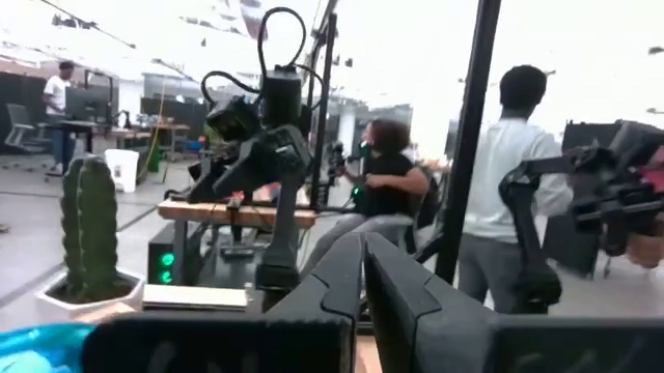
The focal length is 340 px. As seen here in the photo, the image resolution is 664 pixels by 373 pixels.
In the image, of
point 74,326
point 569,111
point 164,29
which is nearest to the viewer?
point 74,326

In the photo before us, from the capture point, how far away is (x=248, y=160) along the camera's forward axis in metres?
0.398

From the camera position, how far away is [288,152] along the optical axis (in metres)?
0.412

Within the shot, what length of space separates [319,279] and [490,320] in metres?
0.039

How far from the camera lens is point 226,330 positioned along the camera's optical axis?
34mm

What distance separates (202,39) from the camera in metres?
5.010

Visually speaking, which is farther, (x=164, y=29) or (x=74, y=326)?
(x=164, y=29)

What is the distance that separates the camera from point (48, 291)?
1.664 feet

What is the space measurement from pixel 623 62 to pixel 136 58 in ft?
21.075

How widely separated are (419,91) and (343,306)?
5168mm

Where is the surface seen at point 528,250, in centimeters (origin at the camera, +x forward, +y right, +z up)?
(81.9, 47.7, -15.0)

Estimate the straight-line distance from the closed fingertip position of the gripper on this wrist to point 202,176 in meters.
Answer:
0.364

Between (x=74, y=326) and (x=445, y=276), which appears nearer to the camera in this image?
(x=74, y=326)

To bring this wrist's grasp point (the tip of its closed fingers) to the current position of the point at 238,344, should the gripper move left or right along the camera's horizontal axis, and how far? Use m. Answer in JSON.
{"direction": "left", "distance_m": 0.020}

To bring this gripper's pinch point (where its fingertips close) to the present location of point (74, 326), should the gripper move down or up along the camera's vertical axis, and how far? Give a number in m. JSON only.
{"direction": "down", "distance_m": 0.132}

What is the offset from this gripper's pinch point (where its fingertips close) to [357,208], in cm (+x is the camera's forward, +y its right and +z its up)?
(198.2, 13.4, -10.3)

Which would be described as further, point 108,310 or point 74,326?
point 108,310

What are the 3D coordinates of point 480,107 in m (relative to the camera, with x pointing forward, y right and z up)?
(0.668, 0.293, 0.164)

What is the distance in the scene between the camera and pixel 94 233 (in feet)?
1.636

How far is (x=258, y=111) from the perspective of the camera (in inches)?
19.54

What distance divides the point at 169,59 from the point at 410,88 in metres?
3.596

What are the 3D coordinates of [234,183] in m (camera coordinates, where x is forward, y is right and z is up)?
(0.385, -0.114, 0.006)

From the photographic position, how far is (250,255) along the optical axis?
2762 mm

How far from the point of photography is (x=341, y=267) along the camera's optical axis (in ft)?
0.254

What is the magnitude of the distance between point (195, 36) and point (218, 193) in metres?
5.495

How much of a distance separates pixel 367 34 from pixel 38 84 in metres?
4.786

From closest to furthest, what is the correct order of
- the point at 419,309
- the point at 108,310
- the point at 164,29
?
the point at 419,309
the point at 108,310
the point at 164,29
